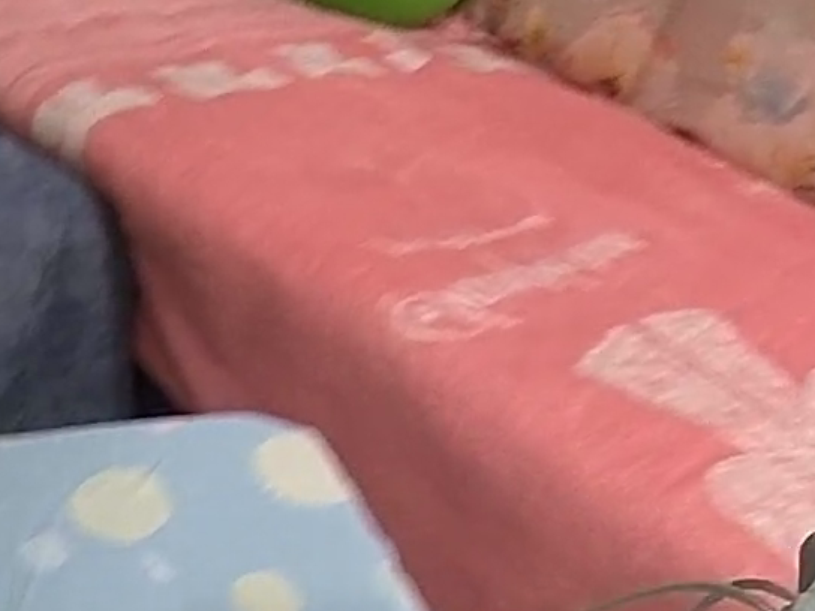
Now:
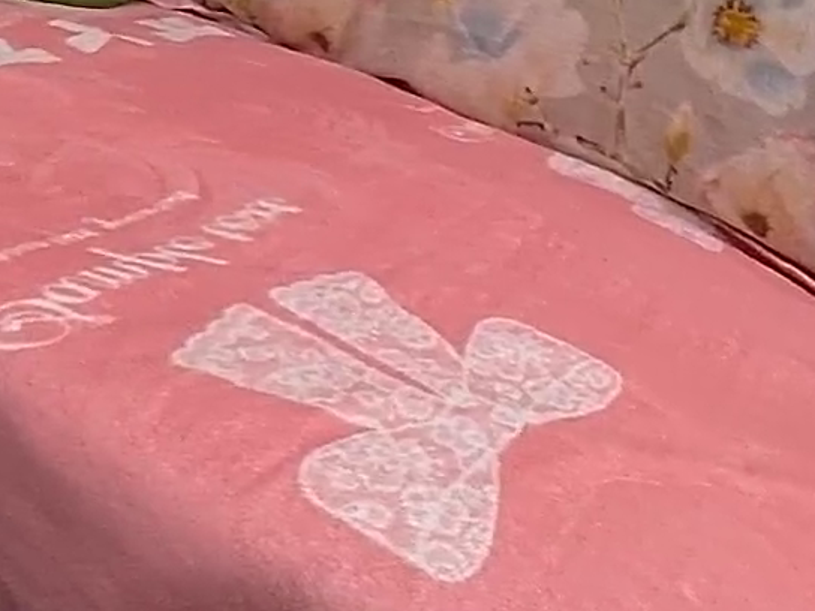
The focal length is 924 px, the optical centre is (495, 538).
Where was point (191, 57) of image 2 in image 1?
[506, 88]
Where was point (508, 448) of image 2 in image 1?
out of view
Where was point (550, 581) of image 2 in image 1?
out of view
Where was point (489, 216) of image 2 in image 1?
[797, 272]
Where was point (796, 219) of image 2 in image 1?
out of view
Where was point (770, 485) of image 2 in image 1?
out of view
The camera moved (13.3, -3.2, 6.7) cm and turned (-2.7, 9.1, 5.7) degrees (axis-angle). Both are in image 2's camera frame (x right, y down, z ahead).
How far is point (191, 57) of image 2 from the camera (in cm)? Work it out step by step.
In image 1: (506, 88)
Lens distortion: too large to triangulate
Depth ≈ 86.1 cm
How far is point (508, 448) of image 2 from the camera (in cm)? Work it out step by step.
In image 1: out of view, so can't triangulate
Depth ≈ 54.6 cm
